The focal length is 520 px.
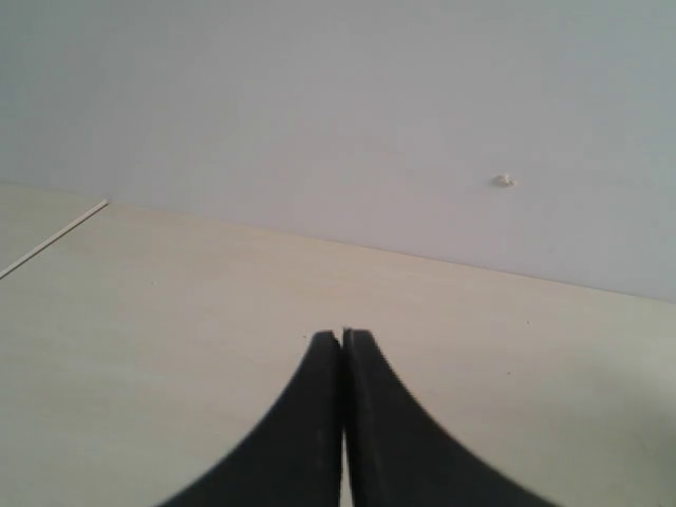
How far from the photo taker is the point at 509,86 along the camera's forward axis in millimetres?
581

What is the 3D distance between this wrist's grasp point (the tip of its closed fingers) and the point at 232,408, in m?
0.33

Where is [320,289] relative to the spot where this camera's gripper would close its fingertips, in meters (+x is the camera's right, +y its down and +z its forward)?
(-0.020, 0.037, 0.479)

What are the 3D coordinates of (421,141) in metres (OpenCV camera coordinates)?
(0.104, -0.107, 0.627)

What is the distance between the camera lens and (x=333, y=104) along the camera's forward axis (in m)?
0.62

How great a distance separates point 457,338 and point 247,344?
8.65 inches

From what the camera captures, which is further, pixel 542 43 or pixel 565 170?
pixel 565 170

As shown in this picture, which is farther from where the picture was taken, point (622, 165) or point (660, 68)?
point (622, 165)

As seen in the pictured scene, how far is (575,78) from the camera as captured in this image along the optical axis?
569mm

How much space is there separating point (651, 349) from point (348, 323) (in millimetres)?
343

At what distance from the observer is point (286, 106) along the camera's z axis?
0.63m

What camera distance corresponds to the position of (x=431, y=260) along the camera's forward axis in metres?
0.71

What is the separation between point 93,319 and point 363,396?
47.4cm

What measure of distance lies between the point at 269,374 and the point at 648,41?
0.50 meters

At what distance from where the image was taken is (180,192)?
70.9 cm

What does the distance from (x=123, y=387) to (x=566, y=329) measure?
47.1cm

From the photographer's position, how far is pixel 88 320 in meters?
0.49

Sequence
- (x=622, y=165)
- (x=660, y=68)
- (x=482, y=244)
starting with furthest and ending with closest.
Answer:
(x=482, y=244), (x=622, y=165), (x=660, y=68)

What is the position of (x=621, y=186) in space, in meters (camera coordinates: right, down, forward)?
(0.340, -0.052, 0.625)

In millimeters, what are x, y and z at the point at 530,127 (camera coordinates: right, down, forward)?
(224, -118, 602)

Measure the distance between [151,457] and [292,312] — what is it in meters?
0.22

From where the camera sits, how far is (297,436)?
0.246 ft

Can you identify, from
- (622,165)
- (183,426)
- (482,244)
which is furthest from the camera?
(482,244)

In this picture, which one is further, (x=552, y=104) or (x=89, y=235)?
(x=89, y=235)

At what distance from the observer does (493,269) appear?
0.71 meters

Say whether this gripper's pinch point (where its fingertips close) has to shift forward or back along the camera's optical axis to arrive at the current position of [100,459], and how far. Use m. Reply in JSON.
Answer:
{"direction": "forward", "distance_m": 0.238}

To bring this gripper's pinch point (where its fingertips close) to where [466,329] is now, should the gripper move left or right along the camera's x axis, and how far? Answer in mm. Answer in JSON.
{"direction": "right", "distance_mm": 141}
